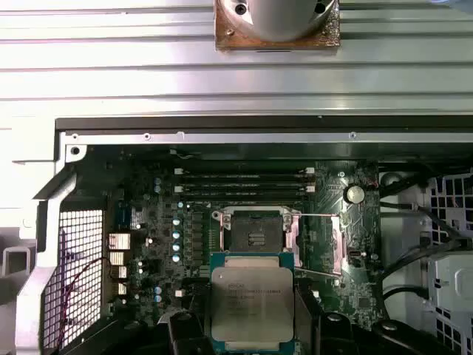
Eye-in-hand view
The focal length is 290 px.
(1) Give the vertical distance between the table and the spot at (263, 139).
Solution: Its height is 0.166 m.
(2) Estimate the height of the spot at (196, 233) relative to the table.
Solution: It's 0.022 m up.
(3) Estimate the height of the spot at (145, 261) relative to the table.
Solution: Its height is 0.020 m.
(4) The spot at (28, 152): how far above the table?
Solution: It's 0.166 m up.
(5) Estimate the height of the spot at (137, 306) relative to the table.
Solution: Its height is 0.015 m.
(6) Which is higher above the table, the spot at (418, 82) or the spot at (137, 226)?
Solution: It's the spot at (137, 226).
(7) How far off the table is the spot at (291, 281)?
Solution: It's 0.202 m up.
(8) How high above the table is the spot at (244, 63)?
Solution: Its height is 0.000 m.
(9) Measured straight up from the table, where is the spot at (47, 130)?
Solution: It's 0.167 m up.
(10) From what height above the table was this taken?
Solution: It's 0.358 m up.
